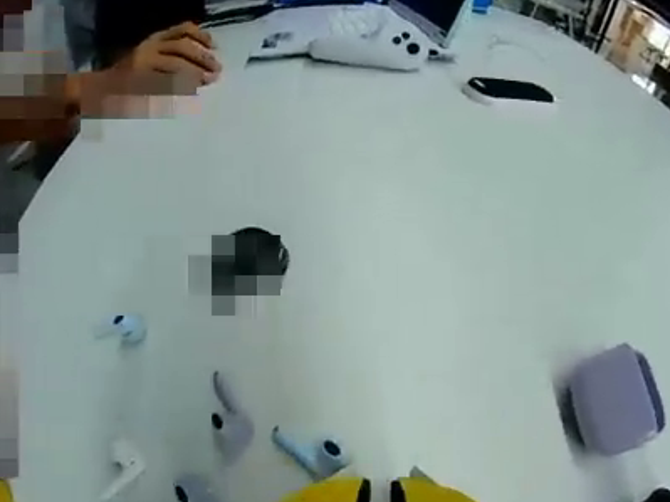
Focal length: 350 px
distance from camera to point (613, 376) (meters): 0.11
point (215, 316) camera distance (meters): 0.16
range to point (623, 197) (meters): 0.24
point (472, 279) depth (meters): 0.18
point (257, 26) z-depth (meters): 0.55
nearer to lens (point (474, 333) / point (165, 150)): point (474, 333)
